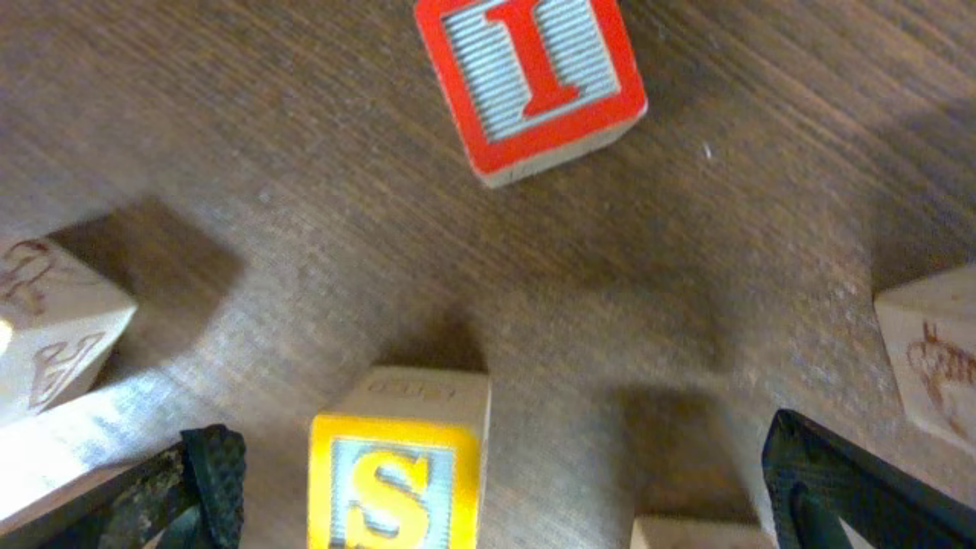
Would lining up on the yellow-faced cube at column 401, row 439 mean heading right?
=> no
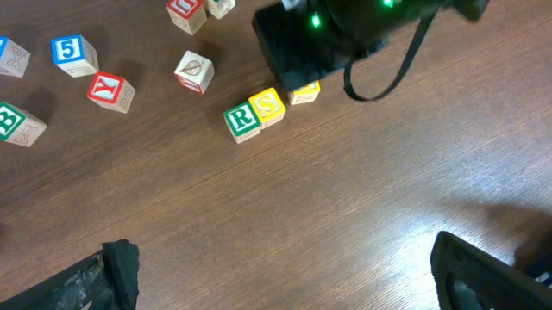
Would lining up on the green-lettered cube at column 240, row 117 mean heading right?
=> no
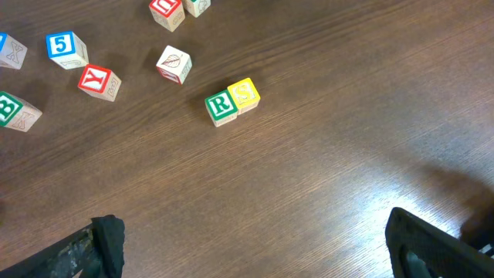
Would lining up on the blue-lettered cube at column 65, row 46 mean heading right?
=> no
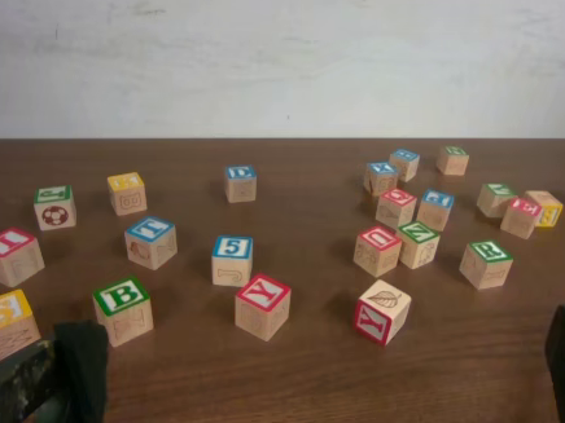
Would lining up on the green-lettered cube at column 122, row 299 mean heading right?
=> no
